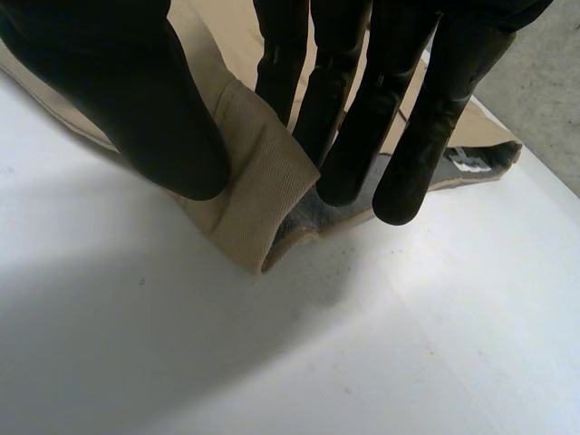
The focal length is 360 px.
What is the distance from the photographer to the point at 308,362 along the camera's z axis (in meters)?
0.12

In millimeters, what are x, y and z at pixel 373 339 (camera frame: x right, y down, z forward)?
(32, 46, 132)

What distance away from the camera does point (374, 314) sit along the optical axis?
141mm

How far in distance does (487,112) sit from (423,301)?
554mm

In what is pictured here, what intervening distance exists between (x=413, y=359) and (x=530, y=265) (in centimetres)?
16.1

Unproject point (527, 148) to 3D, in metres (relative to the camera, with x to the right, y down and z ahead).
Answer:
(0.389, -0.107, 0.570)

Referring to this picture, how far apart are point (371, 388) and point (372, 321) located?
2.6 centimetres

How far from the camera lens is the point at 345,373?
11.9 cm

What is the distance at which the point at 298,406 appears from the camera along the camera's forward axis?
10.9cm

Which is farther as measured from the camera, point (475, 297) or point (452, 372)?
point (475, 297)

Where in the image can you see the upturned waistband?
(258, 182)

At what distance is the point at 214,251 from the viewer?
129 mm

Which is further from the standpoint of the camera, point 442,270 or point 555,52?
point 555,52

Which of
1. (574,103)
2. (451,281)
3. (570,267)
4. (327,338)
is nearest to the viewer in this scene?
(327,338)

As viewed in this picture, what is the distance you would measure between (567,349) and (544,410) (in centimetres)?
6.0

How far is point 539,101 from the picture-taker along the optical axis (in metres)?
0.55

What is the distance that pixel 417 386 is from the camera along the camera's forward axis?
12.8 centimetres

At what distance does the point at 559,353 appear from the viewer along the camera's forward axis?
0.18 m
